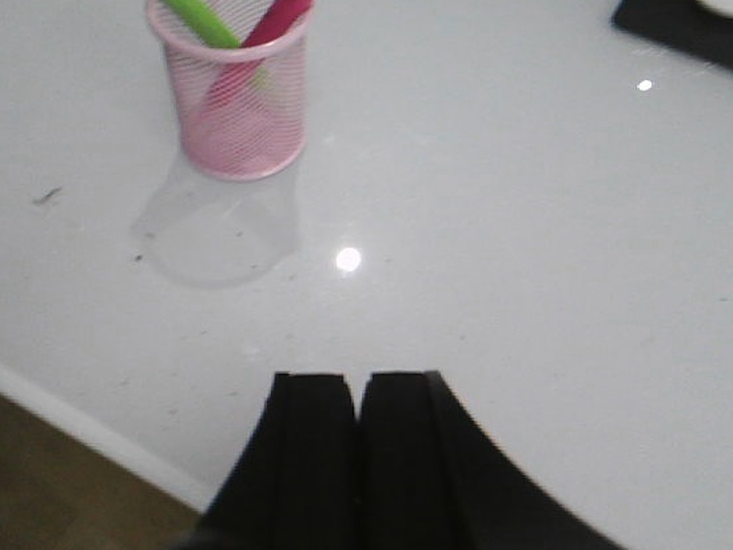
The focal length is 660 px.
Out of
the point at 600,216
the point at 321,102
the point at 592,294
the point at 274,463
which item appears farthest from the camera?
the point at 321,102

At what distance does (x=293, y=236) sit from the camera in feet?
1.270

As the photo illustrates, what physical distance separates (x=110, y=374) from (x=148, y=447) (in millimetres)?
45

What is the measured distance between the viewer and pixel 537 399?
344mm

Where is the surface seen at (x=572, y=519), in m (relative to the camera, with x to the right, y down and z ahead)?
(0.024, 0.028, 0.079)

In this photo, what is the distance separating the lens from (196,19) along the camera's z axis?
350 mm

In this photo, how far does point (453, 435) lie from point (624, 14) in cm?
51.8

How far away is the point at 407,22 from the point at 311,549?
0.484 metres

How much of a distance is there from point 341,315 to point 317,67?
0.667 feet

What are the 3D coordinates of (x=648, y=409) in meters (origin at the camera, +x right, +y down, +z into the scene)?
(0.144, 0.068, 0.346)

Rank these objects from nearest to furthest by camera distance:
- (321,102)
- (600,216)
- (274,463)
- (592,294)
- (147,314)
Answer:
(274,463) < (147,314) < (592,294) < (600,216) < (321,102)

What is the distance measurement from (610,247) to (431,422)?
0.331 metres

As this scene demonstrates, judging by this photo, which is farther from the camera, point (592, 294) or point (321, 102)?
point (321, 102)

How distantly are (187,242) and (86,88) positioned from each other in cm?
15.0

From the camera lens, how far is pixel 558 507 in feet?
0.266

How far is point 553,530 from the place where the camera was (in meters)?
0.077

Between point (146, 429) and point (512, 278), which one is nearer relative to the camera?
point (146, 429)

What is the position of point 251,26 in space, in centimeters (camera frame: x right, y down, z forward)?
(-7.0, -15.2, 39.5)

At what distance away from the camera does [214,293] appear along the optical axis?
36.3cm

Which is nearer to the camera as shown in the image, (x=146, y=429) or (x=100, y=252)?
(x=146, y=429)

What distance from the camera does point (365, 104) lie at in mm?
450

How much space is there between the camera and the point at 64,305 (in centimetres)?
35.3

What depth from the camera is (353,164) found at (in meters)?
0.420
